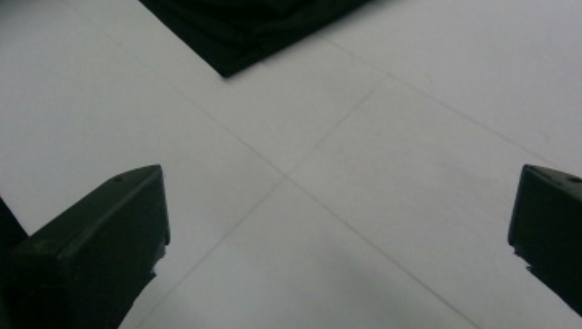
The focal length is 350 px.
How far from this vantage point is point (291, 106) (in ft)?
0.67

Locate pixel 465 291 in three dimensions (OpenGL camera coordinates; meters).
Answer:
(0.075, -0.055, -0.148)

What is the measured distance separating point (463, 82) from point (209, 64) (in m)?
0.16

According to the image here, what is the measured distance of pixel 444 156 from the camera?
0.18 m

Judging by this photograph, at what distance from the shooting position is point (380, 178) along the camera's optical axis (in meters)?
0.18

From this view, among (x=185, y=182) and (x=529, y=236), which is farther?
(x=185, y=182)

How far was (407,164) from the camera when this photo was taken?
180mm

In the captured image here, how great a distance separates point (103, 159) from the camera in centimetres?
19.8

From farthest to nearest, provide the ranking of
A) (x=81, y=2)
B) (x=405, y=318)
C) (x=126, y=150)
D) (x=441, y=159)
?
1. (x=81, y=2)
2. (x=126, y=150)
3. (x=441, y=159)
4. (x=405, y=318)

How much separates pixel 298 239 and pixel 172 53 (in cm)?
15.6

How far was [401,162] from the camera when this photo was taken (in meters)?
0.18

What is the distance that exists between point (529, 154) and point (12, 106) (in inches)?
12.15

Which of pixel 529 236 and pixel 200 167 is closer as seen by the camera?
pixel 529 236

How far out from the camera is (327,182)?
0.587 ft

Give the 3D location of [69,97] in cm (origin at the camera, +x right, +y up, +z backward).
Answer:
(-14.1, 4.3, -22.5)

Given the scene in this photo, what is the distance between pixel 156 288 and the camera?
0.526 ft

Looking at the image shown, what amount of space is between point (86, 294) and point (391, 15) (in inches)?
9.53

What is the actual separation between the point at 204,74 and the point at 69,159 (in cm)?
9.2

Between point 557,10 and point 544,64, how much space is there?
0.184 feet

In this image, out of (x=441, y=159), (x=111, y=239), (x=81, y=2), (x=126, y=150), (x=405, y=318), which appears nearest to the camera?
(x=111, y=239)

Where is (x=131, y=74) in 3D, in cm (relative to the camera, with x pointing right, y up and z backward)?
(-10.5, 5.9, -23.1)

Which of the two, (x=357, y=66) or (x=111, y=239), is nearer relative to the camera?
(x=111, y=239)

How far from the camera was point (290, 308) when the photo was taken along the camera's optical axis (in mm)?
151
